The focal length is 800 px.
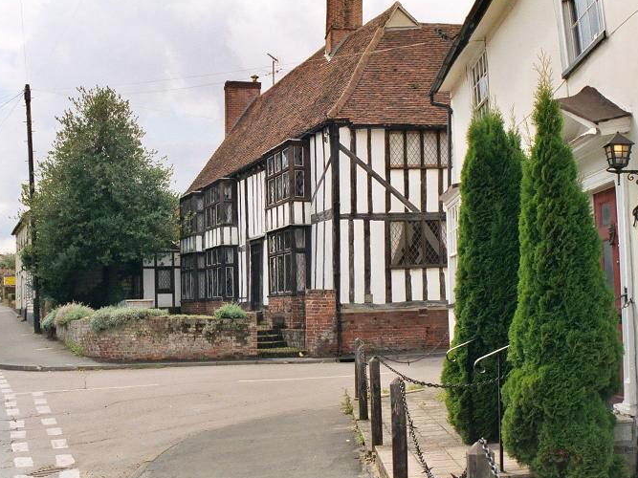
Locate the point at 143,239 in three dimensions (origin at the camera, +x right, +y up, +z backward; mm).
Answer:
(-6978, -19, -31719)

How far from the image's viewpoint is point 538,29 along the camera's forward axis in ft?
31.4

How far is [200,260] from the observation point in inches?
1313

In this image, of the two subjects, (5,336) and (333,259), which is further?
(5,336)

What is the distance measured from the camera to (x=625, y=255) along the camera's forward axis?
7.30 metres

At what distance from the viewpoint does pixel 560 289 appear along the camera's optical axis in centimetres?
642

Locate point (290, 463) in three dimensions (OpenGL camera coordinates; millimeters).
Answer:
(-332, -2596, -9228)

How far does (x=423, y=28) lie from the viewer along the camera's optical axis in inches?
1044

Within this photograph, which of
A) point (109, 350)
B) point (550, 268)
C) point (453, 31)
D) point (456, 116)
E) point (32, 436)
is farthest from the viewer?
point (453, 31)

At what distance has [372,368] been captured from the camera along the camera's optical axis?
9.41 m

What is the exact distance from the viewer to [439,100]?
23102mm

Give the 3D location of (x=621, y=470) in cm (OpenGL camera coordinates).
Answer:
(240, -184, -636)

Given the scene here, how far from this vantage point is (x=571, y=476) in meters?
6.20

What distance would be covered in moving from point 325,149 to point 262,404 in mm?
10712

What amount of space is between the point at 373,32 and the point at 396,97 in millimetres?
3482

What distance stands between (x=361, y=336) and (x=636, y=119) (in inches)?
635

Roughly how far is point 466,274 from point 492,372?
108 cm

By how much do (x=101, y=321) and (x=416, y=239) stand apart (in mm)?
9130

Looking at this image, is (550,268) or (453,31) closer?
(550,268)

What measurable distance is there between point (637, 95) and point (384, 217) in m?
15.9

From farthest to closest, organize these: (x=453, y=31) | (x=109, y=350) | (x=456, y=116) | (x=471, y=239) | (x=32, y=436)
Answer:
(x=453, y=31)
(x=109, y=350)
(x=456, y=116)
(x=32, y=436)
(x=471, y=239)

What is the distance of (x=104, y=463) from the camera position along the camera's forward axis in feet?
31.4
